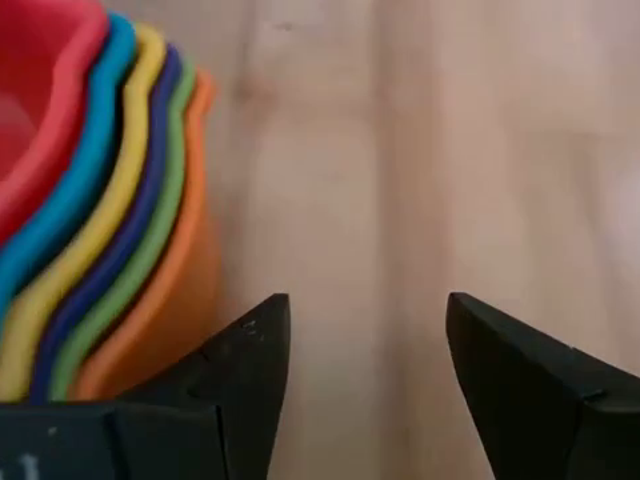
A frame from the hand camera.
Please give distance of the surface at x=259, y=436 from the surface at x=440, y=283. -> 72 mm
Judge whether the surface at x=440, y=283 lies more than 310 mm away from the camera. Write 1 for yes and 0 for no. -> 0
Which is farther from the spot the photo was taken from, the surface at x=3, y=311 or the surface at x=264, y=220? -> It's the surface at x=264, y=220.
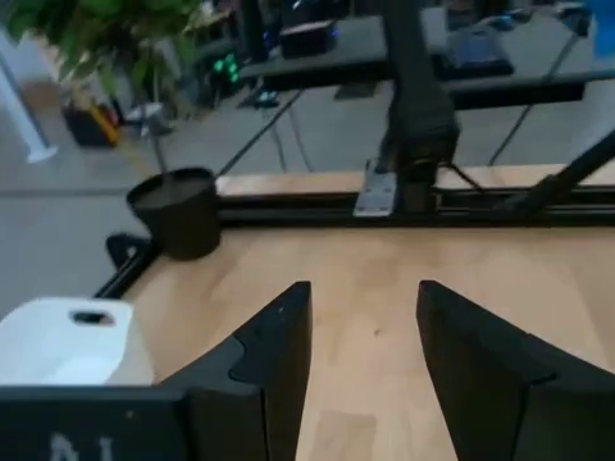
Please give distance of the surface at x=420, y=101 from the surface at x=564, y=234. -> 242 mm
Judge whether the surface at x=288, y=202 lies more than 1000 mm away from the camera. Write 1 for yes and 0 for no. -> 0
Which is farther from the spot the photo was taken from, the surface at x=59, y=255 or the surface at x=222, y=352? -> It's the surface at x=59, y=255.
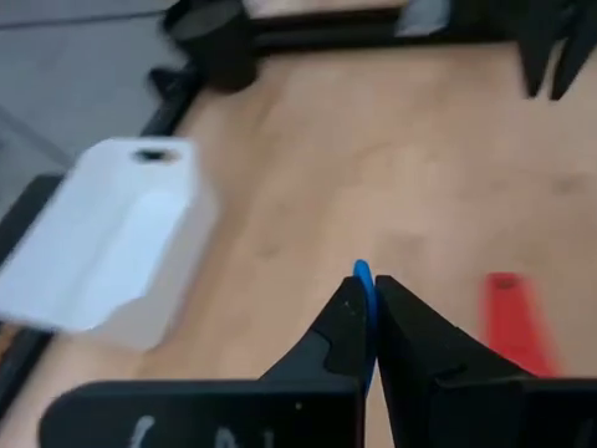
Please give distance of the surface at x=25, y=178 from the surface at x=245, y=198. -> 2301 mm
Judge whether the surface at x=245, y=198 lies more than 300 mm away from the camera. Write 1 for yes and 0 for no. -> 1
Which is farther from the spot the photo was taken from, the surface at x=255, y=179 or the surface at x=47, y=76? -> It's the surface at x=47, y=76.
